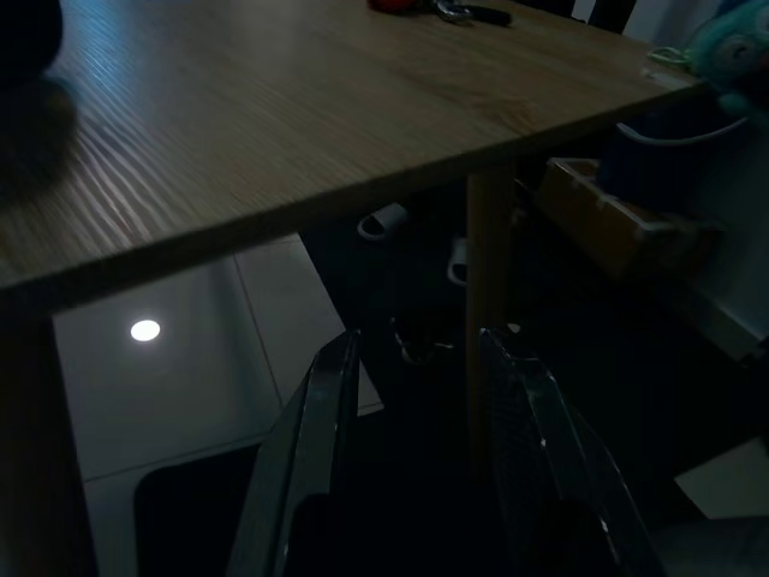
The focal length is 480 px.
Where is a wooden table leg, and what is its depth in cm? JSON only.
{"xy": [493, 185], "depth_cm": 48.0}
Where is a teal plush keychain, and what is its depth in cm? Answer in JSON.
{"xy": [727, 53], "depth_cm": 36.5}
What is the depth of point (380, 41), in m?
0.33
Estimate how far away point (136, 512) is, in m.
0.73
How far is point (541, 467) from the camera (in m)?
0.07
